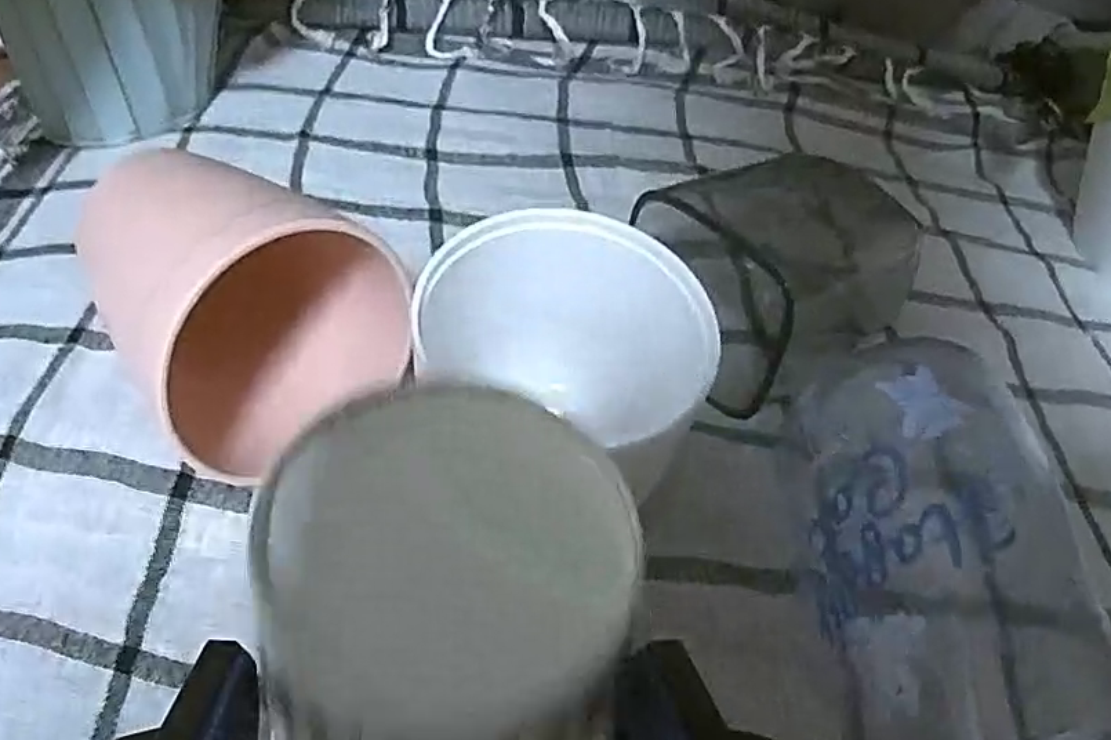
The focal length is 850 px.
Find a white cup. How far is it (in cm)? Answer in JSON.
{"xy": [577, 312], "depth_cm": 19.2}
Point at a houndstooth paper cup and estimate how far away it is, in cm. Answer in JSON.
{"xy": [447, 550], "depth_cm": 10.0}
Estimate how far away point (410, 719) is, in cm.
9.0
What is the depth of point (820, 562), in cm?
17.1
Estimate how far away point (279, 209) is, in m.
0.196
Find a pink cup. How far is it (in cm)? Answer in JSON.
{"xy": [247, 307], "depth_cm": 22.6}
